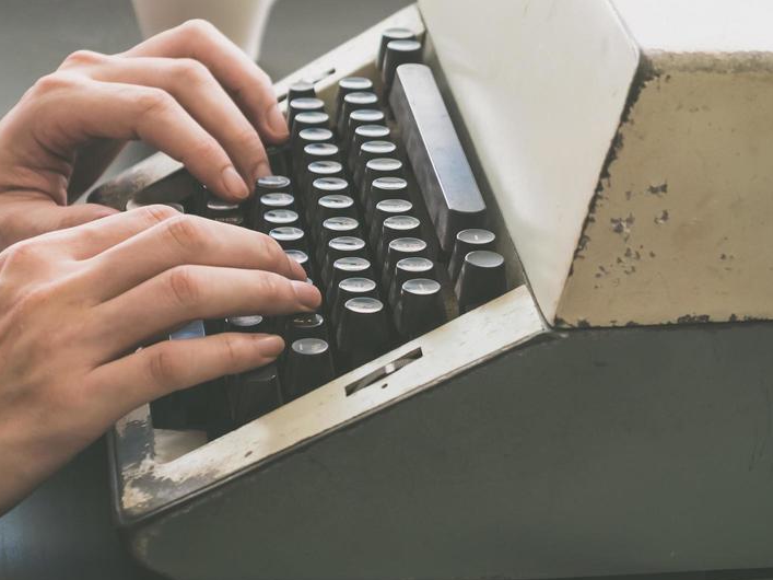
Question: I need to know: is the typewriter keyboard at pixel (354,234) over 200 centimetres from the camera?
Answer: no

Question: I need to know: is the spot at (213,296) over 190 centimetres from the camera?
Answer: no

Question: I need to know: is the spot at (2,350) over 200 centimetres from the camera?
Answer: no

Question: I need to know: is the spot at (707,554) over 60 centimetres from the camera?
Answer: yes

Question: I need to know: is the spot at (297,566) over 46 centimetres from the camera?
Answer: yes

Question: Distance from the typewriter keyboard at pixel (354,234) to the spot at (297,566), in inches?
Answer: 6

